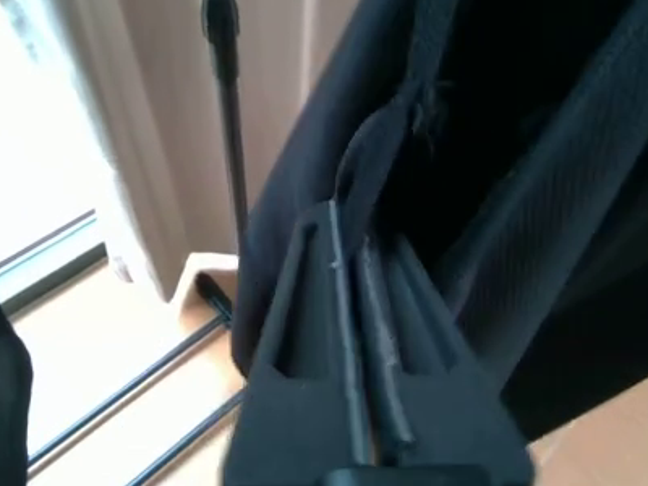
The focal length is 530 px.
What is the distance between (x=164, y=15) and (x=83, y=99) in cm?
16.4

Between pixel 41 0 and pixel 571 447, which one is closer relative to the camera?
pixel 41 0

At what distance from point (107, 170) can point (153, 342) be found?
1.651 ft

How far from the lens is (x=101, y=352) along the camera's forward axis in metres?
1.144

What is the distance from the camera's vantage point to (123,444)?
41.48 inches

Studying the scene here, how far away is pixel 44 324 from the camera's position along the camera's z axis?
1.165m

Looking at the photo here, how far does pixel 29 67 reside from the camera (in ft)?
2.249

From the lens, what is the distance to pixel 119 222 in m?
0.932

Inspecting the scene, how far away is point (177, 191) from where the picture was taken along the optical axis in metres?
1.048

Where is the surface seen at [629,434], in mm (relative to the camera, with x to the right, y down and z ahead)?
(640, 403, 1130)

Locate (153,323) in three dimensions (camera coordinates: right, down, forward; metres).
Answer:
(-0.389, 0.182, 1.193)

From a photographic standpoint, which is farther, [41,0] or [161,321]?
[161,321]

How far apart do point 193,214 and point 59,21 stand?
57.2 cm

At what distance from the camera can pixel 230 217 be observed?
1.137 metres

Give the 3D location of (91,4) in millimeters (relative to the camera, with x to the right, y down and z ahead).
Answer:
(-271, -279, 604)

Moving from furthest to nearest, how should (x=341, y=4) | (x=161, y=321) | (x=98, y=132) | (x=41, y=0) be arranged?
(x=161, y=321), (x=341, y=4), (x=98, y=132), (x=41, y=0)

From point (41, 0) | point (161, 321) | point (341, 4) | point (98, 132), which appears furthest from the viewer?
point (161, 321)

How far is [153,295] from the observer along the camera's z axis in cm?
116.3

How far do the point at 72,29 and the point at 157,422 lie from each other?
31.01 inches

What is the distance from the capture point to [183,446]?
104.1cm

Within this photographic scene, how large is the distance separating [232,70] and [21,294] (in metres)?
0.849

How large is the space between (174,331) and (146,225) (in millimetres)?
323

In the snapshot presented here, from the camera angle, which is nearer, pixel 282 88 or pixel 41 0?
pixel 41 0
